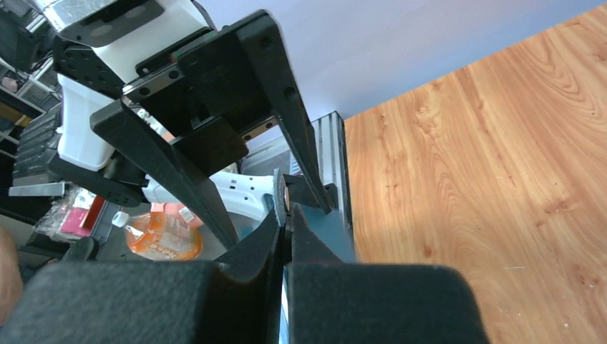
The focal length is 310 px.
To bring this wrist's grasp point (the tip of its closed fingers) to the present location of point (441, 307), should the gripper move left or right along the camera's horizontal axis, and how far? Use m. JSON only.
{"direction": "right", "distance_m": 0.020}

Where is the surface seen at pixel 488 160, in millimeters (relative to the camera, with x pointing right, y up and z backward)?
(287, 15, -467)

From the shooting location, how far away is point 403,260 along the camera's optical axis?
46.0 cm

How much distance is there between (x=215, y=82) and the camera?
18.7 centimetres

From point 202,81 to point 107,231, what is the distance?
3.540m

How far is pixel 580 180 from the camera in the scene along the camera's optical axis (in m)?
0.385

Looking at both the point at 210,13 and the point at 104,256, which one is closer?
the point at 210,13

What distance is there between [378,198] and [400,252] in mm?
108

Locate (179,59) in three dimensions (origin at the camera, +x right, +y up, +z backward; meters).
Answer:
(-0.067, 0.061, -0.170)

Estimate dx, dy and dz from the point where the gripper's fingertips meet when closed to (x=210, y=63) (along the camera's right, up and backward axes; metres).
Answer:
(-0.046, 0.081, -0.028)

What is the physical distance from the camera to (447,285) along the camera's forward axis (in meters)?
0.033

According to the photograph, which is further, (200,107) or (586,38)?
(586,38)

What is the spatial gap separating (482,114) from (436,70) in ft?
0.532

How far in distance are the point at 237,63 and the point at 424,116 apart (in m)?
0.484

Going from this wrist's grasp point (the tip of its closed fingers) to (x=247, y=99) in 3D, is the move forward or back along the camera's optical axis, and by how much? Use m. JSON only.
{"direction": "forward", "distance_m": 0.057}

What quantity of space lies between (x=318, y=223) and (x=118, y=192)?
35.3 cm

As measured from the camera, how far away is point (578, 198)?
0.376 meters

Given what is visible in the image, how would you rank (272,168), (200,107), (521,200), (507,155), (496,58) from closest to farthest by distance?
(200,107)
(521,200)
(507,155)
(496,58)
(272,168)

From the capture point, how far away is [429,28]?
568 mm

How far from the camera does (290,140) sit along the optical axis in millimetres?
189

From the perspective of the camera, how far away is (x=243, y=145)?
0.772 ft

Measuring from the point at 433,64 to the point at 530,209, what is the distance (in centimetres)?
34.7

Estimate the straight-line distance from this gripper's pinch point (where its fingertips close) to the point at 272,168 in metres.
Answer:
0.609

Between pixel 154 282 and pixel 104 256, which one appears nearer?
pixel 154 282

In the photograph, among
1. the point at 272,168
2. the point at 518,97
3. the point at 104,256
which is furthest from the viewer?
the point at 104,256

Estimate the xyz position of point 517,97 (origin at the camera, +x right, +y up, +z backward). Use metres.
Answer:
(0.351, 0.118, -0.493)

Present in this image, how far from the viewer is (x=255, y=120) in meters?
0.227
